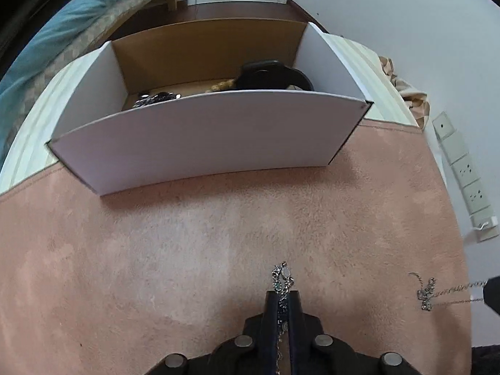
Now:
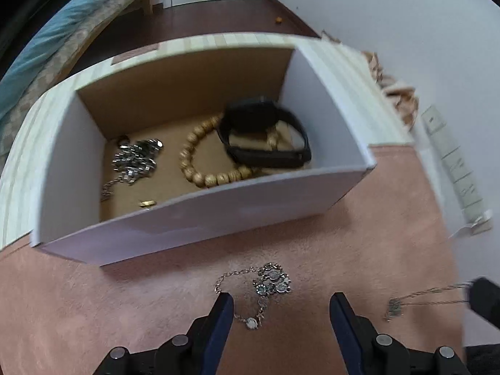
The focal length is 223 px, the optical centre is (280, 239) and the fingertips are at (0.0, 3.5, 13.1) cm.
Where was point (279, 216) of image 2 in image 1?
[281, 152]
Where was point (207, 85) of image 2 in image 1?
[227, 49]
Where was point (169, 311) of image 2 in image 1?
[158, 241]
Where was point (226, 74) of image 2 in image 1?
[244, 41]
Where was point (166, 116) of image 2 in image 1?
[187, 76]
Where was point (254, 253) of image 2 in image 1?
[255, 192]
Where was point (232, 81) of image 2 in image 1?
[250, 48]
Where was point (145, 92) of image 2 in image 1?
[170, 50]
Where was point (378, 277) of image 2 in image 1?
[384, 236]
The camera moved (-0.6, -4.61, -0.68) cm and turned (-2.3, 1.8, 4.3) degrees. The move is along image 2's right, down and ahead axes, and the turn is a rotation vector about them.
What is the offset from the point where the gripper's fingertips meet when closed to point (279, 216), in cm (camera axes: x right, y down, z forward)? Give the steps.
Same point in image 1: (281, 152)
Lens distortion: small
Without the rotation = (281, 152) rotated by (2.3, -1.8, -4.3) degrees = (267, 142)
Disparity in y = 142 - 216 = -74 px
Pixels from centre = 142 - 239 = -97 px
Depth = (focal length * move down - pixels from centre * move ahead) / disparity = (223 * (-4.61) - (-97) * (-0.68)) / (-74) = (-1028.03 - 65.96) / (-74) = -1093.99 / (-74) = 14.8 cm
Right of the camera = (x - centre x) * depth / focal length = (279 - 280) * 14.8 / 223 = -0.1 cm
Down from the camera = (y - centre y) * depth / focal length = (216 - 239) * 14.8 / 223 = -1.5 cm
From the fingertips = (right, down, depth) - fingertips = (-0.1, -1.5, 14.8) - (0.0, 3.5, 13.1) = (-0.1, -5.0, 1.7) cm
Between the fingers? no
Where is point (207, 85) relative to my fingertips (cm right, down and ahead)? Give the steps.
Same point in image 1: (227, 49)
Lens distortion: too large to triangulate
Depth by eye ~ 13.9 cm
Right of the camera ~ -5.8 cm
Down from the camera ~ -12.2 cm
From the fingertips = (right, down, depth) - fingertips = (-5.8, -12.2, 13.9) - (0.0, 3.5, 13.1) = (-5.8, -15.7, 0.8) cm
Between the fingers? no
